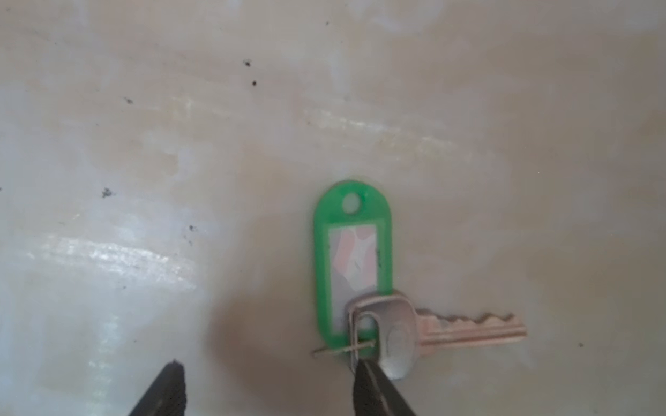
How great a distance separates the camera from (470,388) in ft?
0.405

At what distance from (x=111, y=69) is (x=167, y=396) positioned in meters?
0.080

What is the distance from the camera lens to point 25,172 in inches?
3.58

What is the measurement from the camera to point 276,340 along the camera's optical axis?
11.2cm

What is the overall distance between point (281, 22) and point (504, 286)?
96 mm

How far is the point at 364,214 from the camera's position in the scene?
0.352ft

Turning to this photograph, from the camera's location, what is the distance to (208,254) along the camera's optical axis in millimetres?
104

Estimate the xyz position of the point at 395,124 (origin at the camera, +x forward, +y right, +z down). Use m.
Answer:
(0.104, 0.017, -0.022)

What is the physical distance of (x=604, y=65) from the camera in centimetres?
10.9

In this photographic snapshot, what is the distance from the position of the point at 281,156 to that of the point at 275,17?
3.6 cm

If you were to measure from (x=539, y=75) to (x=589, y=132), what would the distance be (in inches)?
0.81

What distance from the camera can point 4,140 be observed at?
0.088m

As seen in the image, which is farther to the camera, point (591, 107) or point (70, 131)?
point (591, 107)

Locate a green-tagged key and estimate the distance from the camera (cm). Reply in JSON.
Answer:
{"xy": [398, 334], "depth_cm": 11.6}

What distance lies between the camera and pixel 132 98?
0.300 feet

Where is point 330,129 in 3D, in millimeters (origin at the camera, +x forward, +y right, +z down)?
(102, -1, -21)
